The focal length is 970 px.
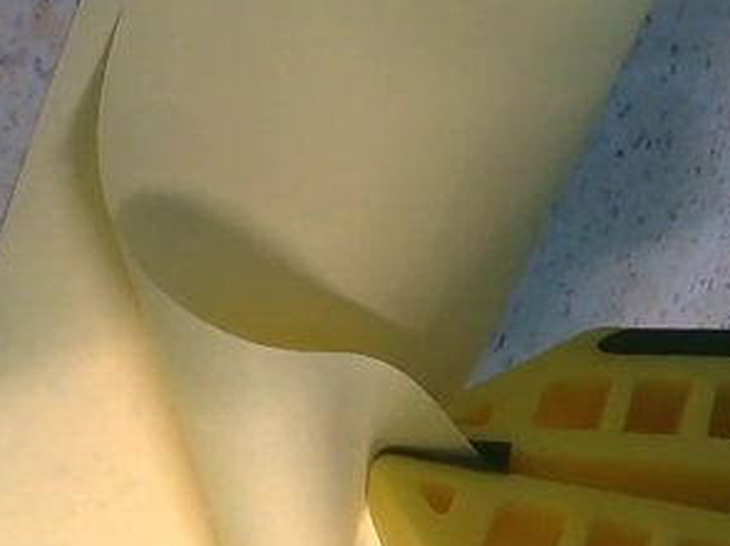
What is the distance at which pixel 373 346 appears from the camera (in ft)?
0.503

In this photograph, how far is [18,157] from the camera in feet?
0.317

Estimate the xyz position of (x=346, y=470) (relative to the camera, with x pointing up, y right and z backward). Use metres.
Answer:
(-0.031, -0.003, -0.150)

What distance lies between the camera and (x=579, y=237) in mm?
186

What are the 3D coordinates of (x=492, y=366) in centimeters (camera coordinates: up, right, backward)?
(-1.7, 2.3, -18.3)

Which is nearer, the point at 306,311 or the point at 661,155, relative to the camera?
the point at 306,311

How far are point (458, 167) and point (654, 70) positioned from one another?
0.052 metres

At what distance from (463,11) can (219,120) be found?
0.043 metres

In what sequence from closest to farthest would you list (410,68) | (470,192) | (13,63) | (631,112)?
(13,63) → (410,68) → (470,192) → (631,112)

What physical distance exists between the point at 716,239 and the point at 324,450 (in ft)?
0.412

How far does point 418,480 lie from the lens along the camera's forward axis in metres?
0.145

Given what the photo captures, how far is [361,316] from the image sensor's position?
148 mm

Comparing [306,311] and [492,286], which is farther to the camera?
[492,286]

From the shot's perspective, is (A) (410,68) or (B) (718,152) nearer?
(A) (410,68)

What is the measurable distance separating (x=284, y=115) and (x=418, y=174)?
0.099 feet

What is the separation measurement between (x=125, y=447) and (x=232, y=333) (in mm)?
21

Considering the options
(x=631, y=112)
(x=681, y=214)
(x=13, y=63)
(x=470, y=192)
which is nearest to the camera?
(x=13, y=63)

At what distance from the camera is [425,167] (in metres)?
0.146

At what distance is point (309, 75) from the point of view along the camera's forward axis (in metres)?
0.122

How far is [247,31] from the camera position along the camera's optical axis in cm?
11.2

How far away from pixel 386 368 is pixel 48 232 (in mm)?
58

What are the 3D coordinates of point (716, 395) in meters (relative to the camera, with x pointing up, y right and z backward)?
(-0.017, 0.048, -0.141)

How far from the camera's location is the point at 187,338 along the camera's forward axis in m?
0.119
